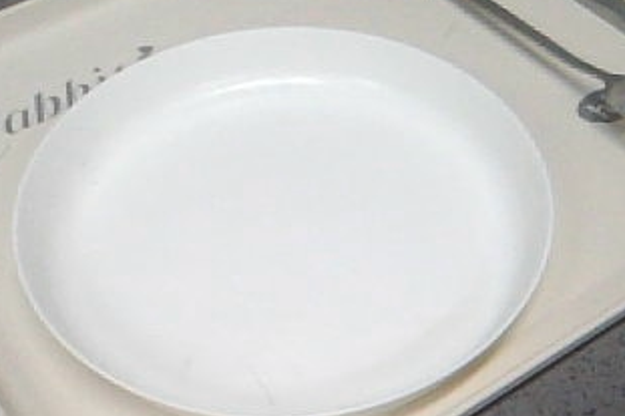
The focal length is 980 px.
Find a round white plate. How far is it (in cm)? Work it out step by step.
Location: (280, 228)
Edge pixels: (15, 228), (551, 228)
Apparent size = 551 - 15 = 536 px
Actual size ≈ 18.1 cm
Distance from the camera = focal length · actual size / apparent size = 980 · 18.1 / 536 = 33.1 cm
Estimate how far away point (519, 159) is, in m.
0.35
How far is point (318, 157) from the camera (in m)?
0.37
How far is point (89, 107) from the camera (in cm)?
36.8
